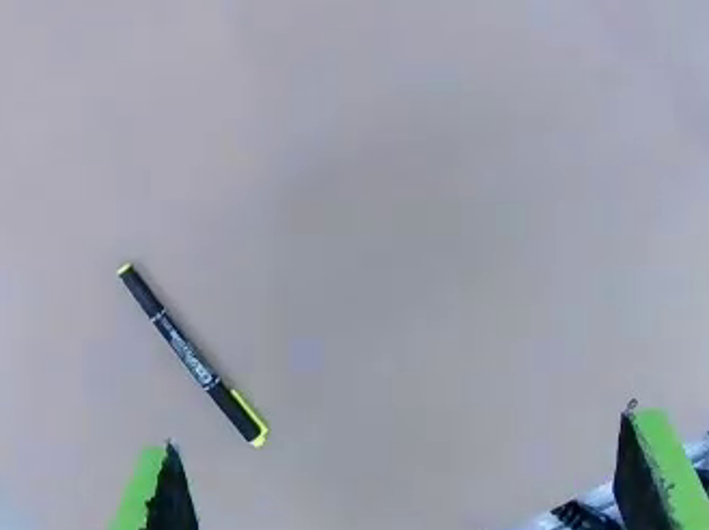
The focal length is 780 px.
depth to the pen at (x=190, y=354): 446 millimeters.
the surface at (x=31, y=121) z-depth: 419 millimeters.
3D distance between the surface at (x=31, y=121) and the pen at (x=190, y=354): 164 millimeters.
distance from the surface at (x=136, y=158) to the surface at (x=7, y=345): 157 millimeters.
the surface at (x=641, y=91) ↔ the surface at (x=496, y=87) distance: 79 millimeters.
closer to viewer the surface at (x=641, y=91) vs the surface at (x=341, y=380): The surface at (x=641, y=91).
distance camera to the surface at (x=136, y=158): 420 millimeters.
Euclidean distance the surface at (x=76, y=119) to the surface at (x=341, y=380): 214 millimeters.
